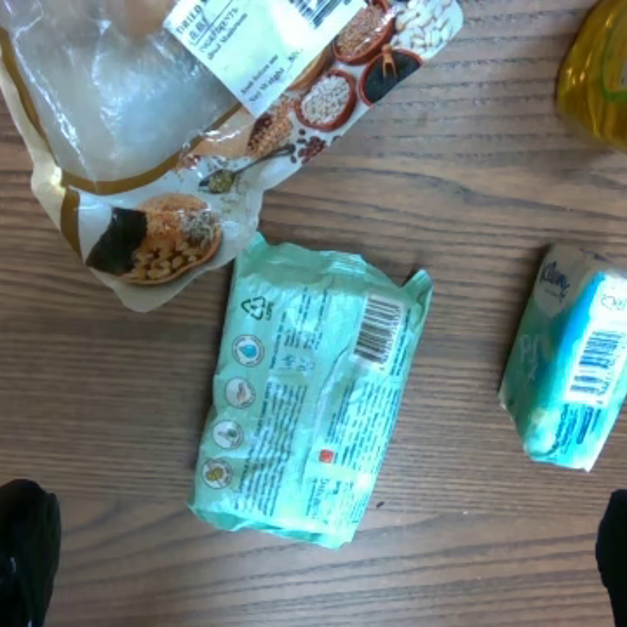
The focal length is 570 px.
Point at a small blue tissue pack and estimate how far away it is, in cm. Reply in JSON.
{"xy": [594, 303], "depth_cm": 18.7}
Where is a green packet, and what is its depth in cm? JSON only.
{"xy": [324, 323], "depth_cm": 21.7}
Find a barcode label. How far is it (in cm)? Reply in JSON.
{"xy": [382, 321], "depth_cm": 21.8}
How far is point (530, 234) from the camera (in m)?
0.231
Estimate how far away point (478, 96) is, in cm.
21.4
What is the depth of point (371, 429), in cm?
23.2
